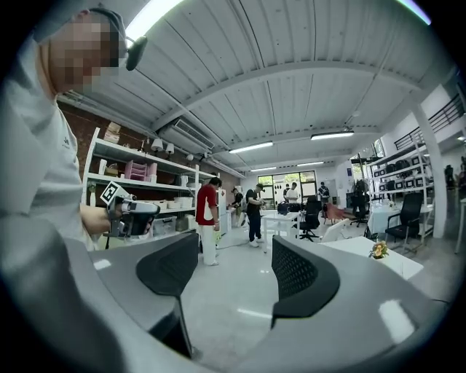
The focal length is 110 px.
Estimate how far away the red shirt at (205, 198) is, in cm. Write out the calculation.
Real size ~ 62.8 cm
Edge pixels: (204, 224), (207, 184)
Size in the image = sqrt((207 - 204)**2 + (224 - 184)**2) = 40 px
Distance = focal length * real size / size in the image = 110 * 62.8 / 40 = 172.7 cm
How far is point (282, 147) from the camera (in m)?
3.654
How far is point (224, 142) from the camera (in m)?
3.216
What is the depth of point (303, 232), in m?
2.336
